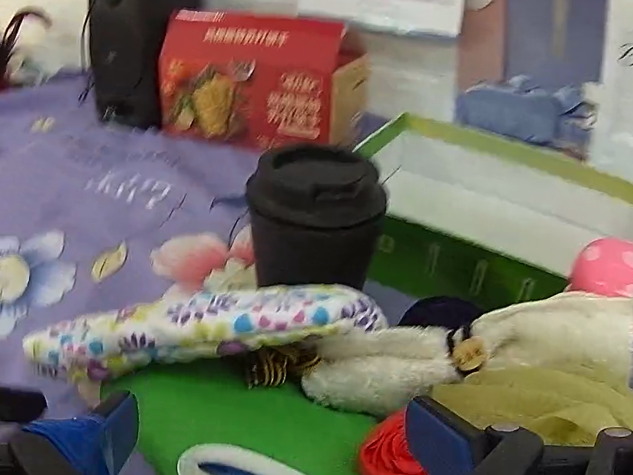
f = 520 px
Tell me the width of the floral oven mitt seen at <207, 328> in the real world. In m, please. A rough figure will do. About 0.03 m.
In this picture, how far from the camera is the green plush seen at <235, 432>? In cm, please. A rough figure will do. About 21 cm.
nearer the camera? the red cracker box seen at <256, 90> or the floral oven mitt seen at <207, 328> The floral oven mitt.
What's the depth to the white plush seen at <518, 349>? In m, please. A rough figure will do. About 0.22 m.
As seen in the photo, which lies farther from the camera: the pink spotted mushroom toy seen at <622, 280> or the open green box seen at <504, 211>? The open green box.
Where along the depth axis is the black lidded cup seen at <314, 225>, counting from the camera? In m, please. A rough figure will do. About 0.28 m.
